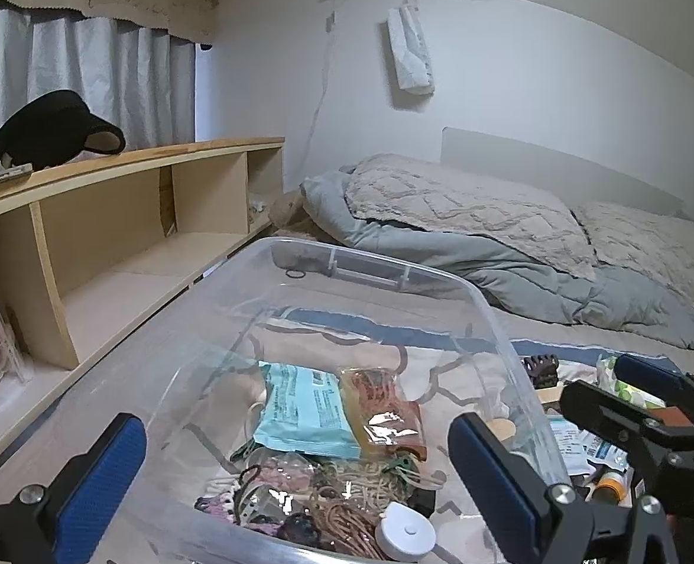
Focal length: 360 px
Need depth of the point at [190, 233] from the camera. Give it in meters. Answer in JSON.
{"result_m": 1.045}

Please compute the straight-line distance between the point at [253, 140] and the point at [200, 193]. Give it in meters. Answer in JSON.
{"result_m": 0.222}

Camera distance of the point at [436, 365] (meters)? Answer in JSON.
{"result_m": 0.554}

